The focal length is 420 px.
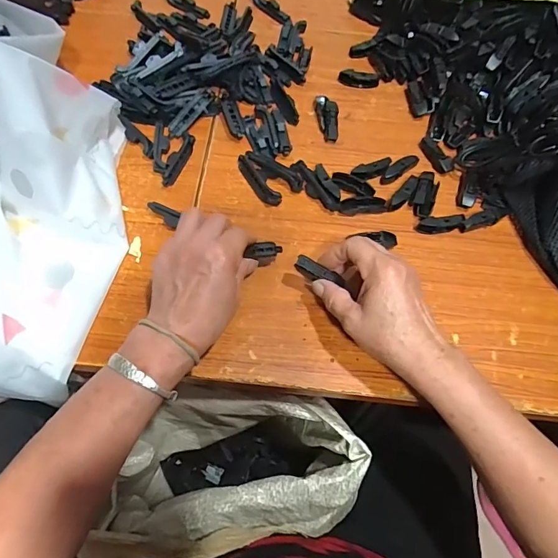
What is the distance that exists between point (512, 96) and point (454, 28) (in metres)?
0.117

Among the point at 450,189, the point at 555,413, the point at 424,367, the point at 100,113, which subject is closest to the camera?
the point at 424,367

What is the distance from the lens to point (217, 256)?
345mm

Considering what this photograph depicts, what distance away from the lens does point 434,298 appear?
0.433 m

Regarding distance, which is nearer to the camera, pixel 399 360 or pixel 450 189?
pixel 399 360

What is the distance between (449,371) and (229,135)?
36.1 cm

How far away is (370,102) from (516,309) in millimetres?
307

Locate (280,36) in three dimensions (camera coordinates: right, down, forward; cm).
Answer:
(0.1, -33.2, 57.7)

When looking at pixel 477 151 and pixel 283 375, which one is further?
pixel 477 151

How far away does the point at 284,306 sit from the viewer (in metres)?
0.421

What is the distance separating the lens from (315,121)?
52.2 centimetres

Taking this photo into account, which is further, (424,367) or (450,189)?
(450,189)

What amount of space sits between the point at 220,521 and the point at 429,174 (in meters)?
0.435

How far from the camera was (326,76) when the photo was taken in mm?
560

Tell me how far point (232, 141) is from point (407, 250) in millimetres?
243

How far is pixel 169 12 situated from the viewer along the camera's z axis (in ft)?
1.939

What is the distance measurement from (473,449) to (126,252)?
1.182 feet

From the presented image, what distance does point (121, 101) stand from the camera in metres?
0.507

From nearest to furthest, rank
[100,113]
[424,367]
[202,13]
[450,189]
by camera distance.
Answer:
[424,367] < [100,113] < [450,189] < [202,13]

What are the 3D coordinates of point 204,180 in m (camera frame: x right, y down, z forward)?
(-0.086, -0.113, 0.482)

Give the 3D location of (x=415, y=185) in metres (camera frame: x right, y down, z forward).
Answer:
(0.154, -0.106, 0.476)

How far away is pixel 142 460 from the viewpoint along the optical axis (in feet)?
1.611

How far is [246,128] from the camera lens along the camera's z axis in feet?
1.641
